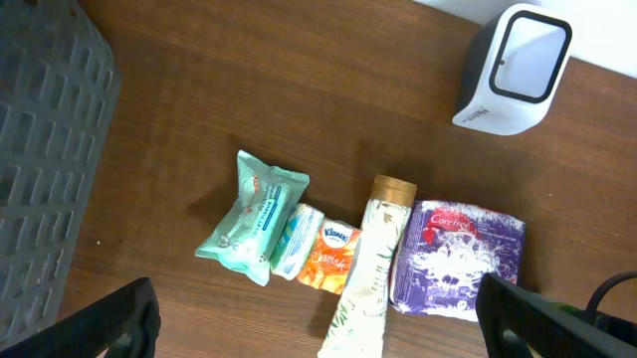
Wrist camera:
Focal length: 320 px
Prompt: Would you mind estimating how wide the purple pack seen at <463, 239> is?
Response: 13.2 cm.

